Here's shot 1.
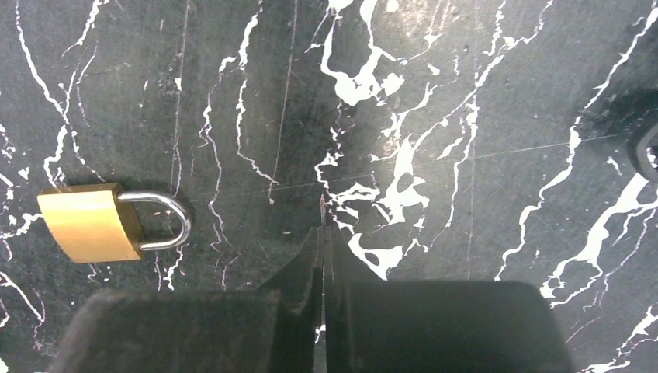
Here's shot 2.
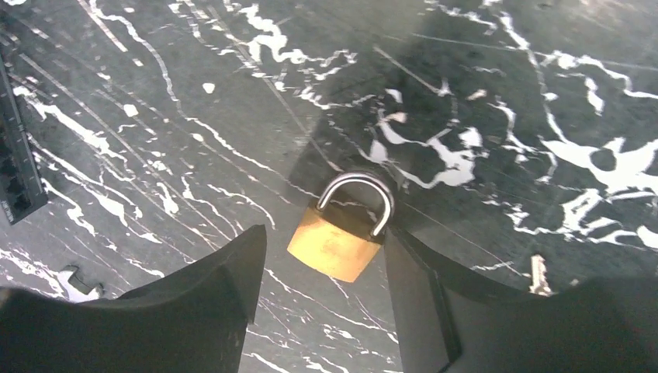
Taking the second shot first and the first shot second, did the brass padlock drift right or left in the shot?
left

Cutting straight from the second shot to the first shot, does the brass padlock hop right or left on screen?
left

